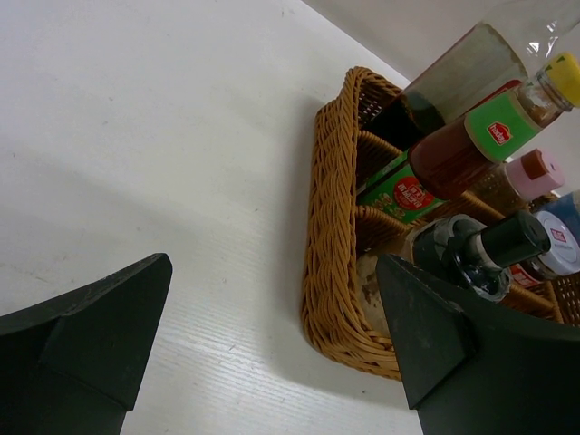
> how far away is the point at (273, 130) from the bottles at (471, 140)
17.8 cm.
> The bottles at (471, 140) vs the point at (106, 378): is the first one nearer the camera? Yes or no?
No.
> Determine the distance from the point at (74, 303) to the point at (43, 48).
25.6 cm.
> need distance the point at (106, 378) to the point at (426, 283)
9.7 cm.
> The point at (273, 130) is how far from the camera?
34.4 cm.
